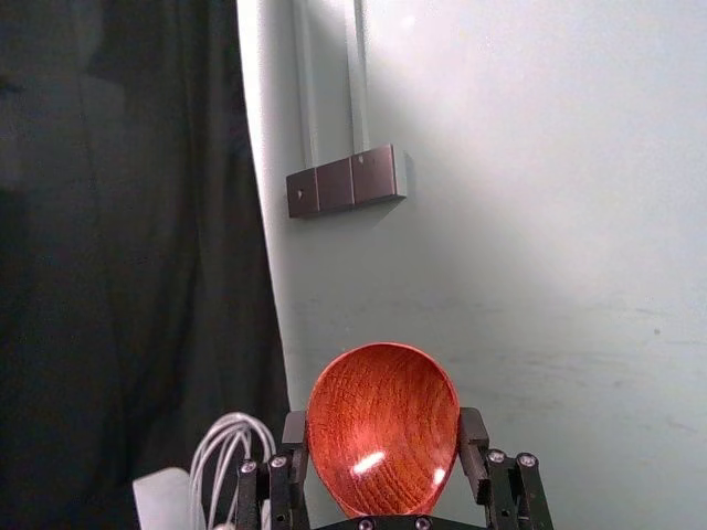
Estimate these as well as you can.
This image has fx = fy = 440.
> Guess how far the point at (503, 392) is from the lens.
Approx. 670 mm
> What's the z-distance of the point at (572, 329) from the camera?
Approx. 604 mm
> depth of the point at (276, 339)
Approx. 878 mm
